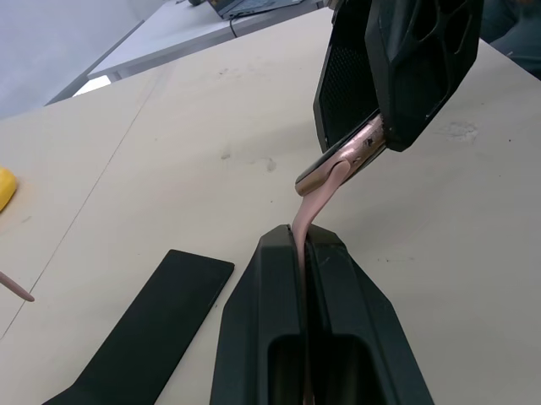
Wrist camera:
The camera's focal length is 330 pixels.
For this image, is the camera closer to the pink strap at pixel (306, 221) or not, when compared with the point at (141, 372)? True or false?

True.

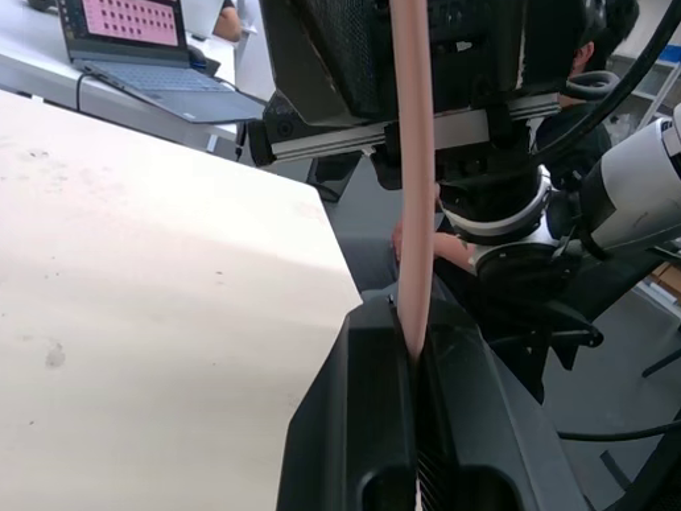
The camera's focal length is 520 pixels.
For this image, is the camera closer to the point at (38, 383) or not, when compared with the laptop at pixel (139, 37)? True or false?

True.

